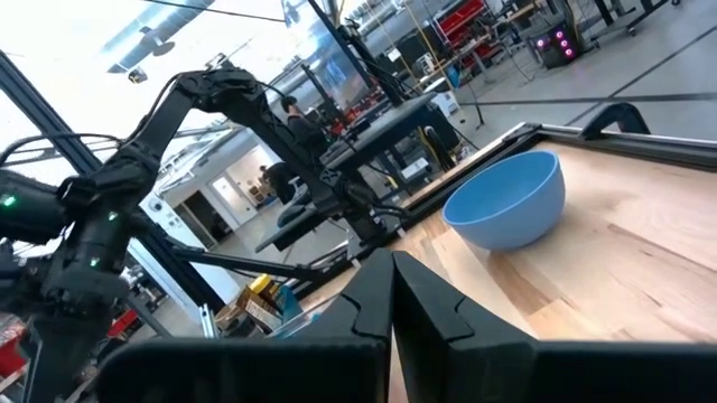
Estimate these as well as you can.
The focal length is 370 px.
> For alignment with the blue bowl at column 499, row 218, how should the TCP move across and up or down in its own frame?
Right by 13.8 cm, then down by 9.5 cm
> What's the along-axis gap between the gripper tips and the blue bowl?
Approx. 25.9 cm
